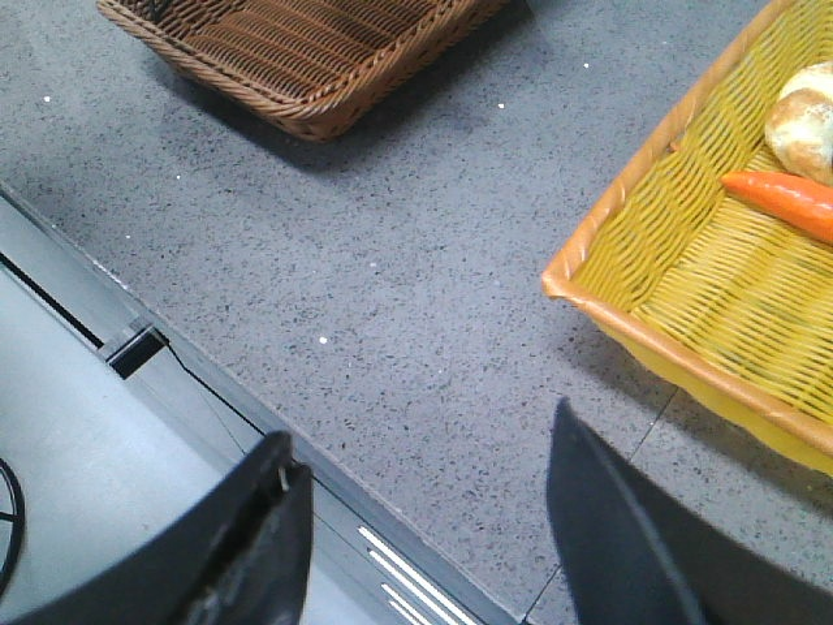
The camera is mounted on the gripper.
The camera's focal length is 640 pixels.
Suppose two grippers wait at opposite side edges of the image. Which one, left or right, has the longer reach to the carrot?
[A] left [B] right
A
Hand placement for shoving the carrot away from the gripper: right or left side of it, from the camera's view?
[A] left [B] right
A
